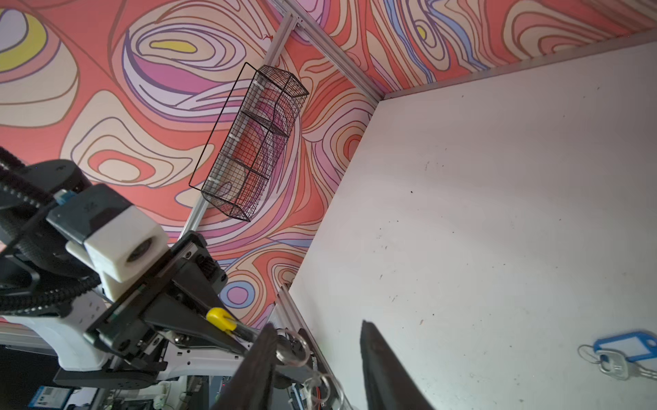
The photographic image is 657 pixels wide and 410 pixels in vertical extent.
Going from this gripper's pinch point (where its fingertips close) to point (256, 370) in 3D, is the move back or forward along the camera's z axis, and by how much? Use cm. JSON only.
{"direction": "back", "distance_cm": 2.6}

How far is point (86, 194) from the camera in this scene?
131 mm

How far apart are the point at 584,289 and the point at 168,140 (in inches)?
32.89

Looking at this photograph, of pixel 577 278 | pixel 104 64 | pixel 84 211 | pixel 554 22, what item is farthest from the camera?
pixel 104 64

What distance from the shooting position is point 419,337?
1.340ft

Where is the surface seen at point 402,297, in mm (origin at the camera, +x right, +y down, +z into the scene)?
(175, 176, 463)

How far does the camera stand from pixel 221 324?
0.172 meters

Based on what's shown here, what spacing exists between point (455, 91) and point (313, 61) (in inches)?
16.82

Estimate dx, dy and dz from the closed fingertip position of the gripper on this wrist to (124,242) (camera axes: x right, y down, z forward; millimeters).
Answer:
(-106, -30, 35)

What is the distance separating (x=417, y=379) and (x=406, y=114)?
0.602m

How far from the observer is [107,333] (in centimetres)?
16.0

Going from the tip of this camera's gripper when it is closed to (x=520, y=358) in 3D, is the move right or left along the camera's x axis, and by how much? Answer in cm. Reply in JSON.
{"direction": "right", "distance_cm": 27.0}

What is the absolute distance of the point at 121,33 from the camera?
21.03 inches

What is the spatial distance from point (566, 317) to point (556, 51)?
1.441 ft

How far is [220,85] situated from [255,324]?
2.454 feet

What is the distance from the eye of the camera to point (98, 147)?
559mm

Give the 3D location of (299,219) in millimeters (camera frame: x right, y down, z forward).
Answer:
(-57, 51, 833)

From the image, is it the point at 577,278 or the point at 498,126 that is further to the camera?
the point at 498,126

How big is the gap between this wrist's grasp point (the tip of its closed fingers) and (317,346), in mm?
582

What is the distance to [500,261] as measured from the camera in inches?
14.04

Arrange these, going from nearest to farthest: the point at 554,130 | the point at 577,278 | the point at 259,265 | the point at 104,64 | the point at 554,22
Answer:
1. the point at 577,278
2. the point at 554,130
3. the point at 554,22
4. the point at 104,64
5. the point at 259,265

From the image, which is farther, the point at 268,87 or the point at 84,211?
the point at 268,87

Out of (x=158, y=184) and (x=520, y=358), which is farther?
(x=158, y=184)

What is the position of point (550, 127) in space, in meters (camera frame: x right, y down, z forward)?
(0.381, -0.117, 0.373)

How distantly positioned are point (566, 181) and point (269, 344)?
1.511 ft

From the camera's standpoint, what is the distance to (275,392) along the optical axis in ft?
2.129

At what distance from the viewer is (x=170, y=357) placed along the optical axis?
1.340 feet
